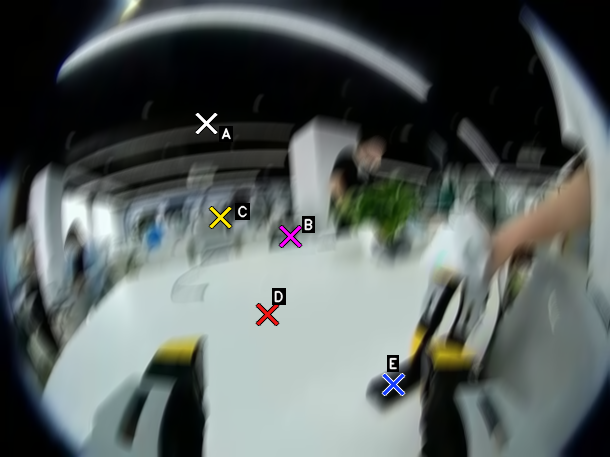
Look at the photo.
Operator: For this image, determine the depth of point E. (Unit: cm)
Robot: 18.8 cm
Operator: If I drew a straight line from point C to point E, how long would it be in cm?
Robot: 253.8 cm
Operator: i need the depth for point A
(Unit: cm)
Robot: 236.3 cm
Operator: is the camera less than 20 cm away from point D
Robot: no
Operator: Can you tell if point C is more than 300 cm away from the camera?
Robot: no
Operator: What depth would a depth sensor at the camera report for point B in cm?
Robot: 328.3 cm
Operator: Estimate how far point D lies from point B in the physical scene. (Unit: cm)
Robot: 289.4 cm
